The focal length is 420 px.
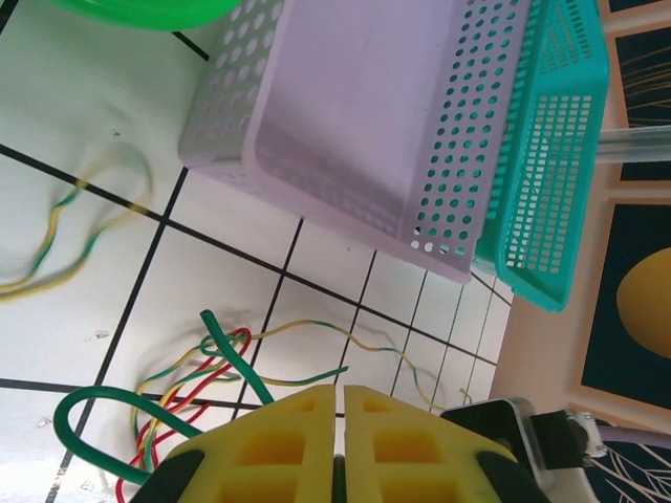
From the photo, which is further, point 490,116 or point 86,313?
point 490,116

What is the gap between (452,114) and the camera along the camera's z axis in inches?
15.96

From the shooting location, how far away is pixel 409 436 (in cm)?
7.1

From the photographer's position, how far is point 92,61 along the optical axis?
20.3cm

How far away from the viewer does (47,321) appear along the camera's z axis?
0.202 metres

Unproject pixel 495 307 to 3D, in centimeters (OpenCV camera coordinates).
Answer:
(24.8, 8.2, 63.2)

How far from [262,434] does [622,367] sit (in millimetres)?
717

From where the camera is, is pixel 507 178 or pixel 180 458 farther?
pixel 507 178

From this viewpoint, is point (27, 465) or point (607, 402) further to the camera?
point (607, 402)

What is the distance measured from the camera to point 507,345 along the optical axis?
70.6 centimetres

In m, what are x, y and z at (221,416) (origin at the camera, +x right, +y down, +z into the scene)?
(-0.077, 0.112, 0.284)

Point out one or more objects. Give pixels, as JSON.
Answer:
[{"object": "separate yellow-and-green cable", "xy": [62, 235]}, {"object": "green cable", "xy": [233, 355]}]

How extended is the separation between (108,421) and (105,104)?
0.171 m

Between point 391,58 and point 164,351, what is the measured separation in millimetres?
307

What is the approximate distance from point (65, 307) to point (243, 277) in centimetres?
10.8

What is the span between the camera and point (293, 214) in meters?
0.310

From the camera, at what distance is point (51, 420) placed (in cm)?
20.8

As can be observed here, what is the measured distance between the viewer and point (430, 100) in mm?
423
